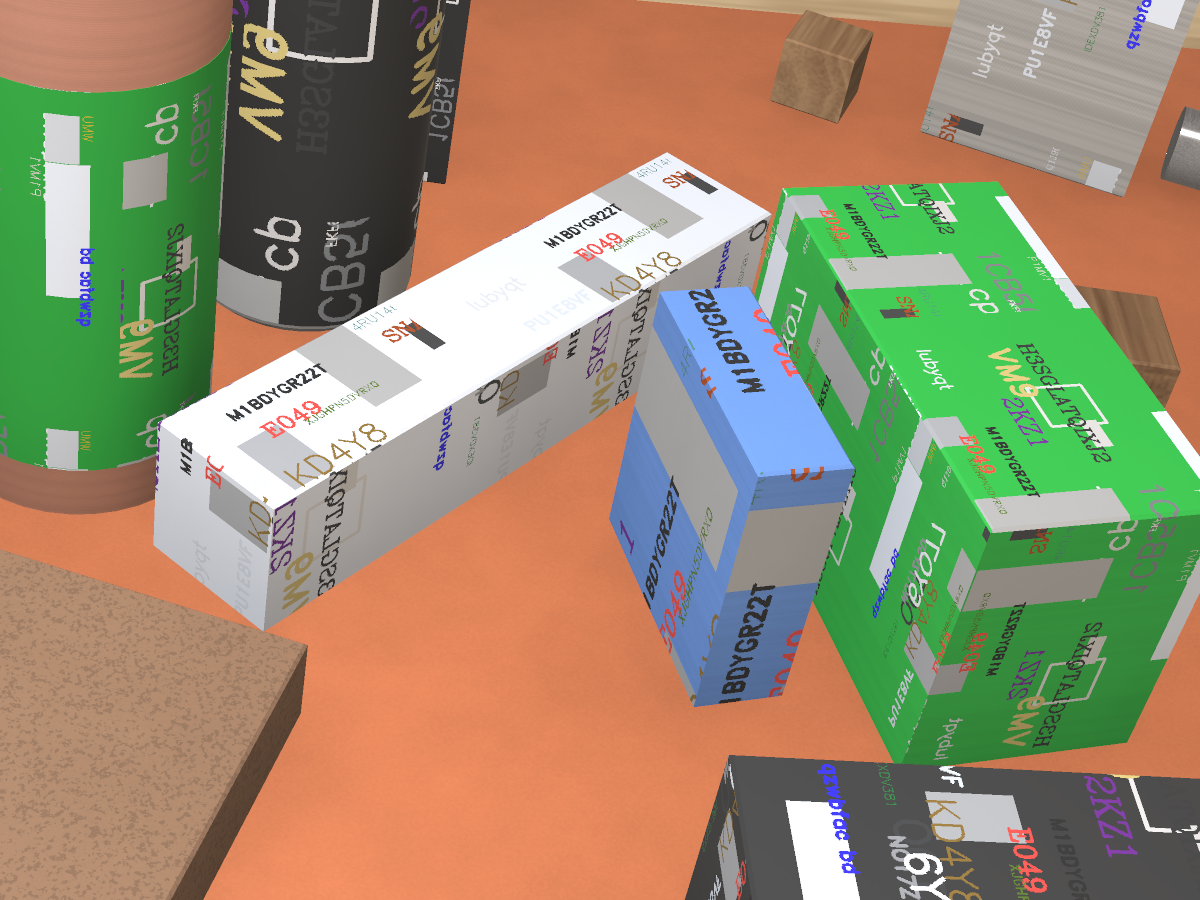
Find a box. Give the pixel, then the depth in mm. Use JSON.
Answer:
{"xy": [981, 475], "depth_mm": 474}

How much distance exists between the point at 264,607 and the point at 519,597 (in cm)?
6.7

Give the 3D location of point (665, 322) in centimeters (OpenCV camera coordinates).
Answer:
(1.6, -3.1, 51.4)

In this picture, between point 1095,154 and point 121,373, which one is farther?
point 1095,154

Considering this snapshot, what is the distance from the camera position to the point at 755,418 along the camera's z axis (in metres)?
0.483

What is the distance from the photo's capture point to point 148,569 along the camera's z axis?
0.523 metres

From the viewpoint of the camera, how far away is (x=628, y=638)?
532mm

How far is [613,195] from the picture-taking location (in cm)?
60.8

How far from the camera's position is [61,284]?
48.7 centimetres

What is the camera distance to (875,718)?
1.711 feet

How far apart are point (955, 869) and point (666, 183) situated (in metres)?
0.265

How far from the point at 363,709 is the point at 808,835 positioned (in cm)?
13.0

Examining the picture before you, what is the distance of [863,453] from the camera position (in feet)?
1.699

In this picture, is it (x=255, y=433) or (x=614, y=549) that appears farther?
(x=614, y=549)

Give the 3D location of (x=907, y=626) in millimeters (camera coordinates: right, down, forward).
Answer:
(73, 42, 501)

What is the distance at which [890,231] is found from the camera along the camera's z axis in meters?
0.545

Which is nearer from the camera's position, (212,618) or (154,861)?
(154,861)

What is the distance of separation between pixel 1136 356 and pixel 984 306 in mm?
96
